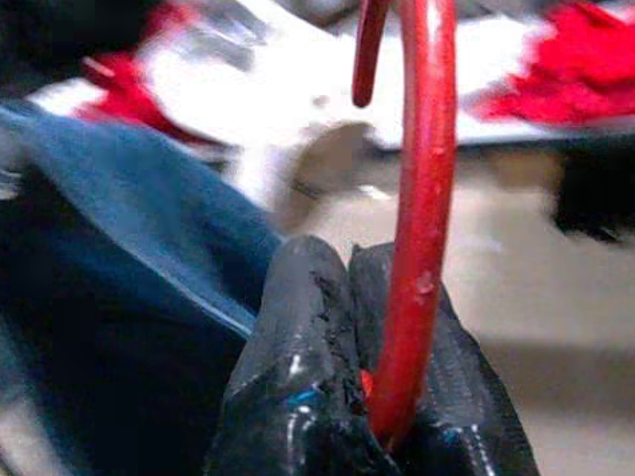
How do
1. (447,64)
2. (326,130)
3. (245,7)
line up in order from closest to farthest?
1. (447,64)
2. (326,130)
3. (245,7)

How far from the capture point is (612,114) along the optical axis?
0.498 m

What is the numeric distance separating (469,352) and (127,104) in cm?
80.8

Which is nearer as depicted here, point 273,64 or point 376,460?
point 376,460

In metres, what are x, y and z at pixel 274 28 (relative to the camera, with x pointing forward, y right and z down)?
(0.711, -0.058, -0.281)

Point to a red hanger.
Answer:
(427, 153)

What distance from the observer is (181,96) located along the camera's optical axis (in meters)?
0.705

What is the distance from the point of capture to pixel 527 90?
1.992 ft

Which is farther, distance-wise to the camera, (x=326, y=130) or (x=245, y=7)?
(x=245, y=7)

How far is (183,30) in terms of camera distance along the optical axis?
742mm

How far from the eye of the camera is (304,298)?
0.069 metres

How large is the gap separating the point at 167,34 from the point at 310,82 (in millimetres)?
279

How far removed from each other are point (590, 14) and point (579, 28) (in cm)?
3.3

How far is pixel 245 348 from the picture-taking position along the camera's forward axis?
0.066 metres

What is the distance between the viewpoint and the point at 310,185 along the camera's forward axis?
1.951ft

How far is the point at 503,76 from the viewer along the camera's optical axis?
0.643 m

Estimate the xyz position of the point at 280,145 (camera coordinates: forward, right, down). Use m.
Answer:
(0.521, -0.037, -0.091)

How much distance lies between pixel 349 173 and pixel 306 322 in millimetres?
559
